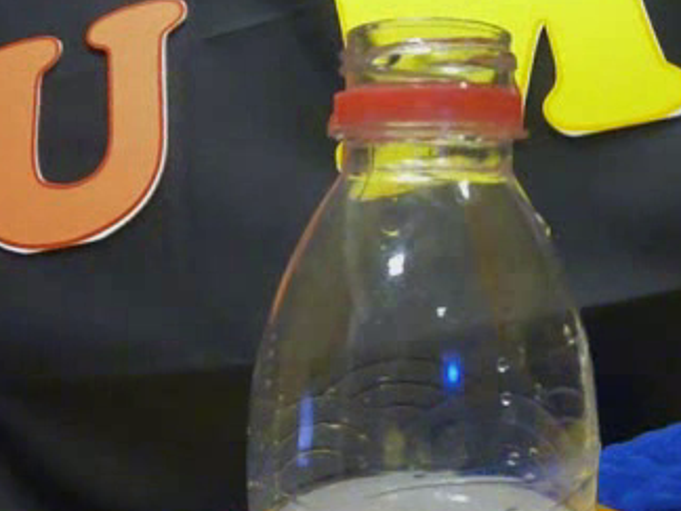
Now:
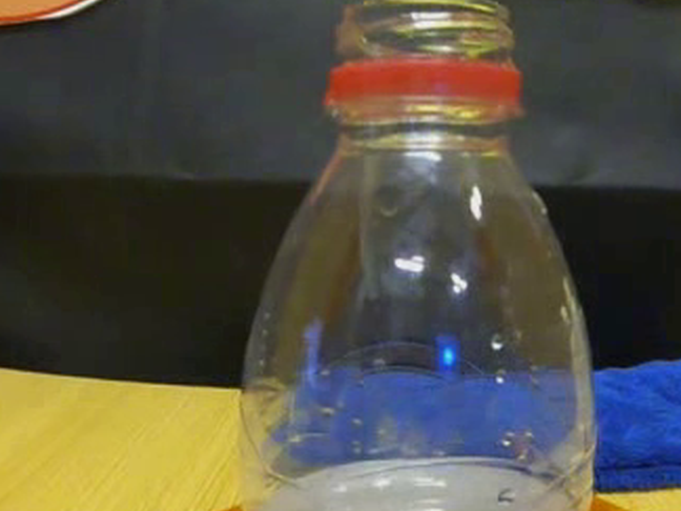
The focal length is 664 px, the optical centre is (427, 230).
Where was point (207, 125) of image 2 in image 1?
[250, 310]
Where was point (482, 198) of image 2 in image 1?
moved
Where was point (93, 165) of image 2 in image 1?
[163, 353]
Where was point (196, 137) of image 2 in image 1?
[244, 321]
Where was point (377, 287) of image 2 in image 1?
moved
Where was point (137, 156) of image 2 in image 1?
[199, 342]
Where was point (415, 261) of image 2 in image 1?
moved
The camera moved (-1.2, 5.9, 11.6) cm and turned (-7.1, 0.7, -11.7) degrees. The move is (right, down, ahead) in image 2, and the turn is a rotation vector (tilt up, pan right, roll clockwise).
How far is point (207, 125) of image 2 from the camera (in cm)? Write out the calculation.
Same point in image 1: (250, 310)
Lens distortion: too large to triangulate
Depth by eye ≈ 43.3 cm
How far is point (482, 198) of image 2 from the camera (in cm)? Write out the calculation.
Same point in image 1: it moved, so can't triangulate
Depth by eye ≈ 9.5 cm
